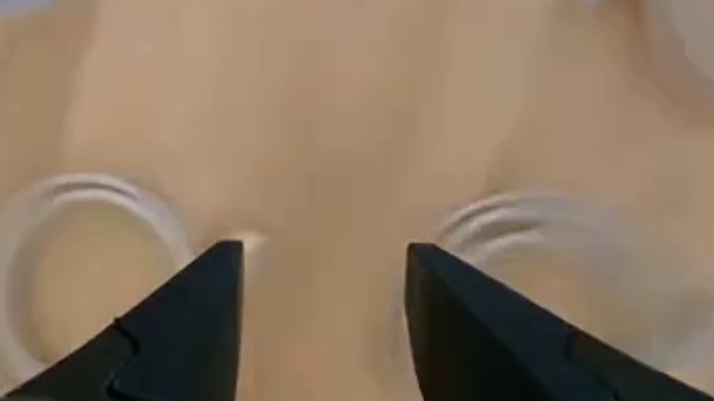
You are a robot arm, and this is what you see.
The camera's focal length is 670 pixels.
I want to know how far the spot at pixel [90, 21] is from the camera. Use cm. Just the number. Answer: 36.2
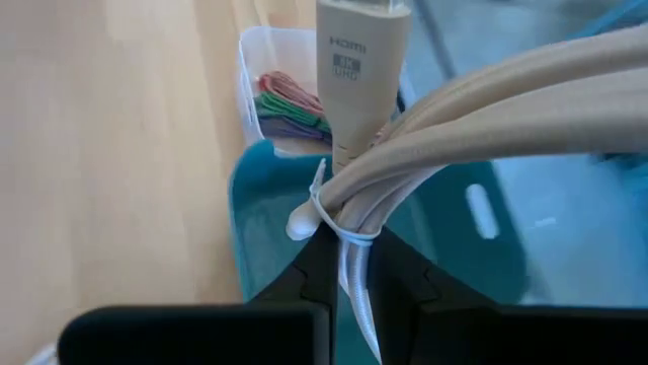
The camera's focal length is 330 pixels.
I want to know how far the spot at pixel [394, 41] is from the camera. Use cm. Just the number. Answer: 8.4
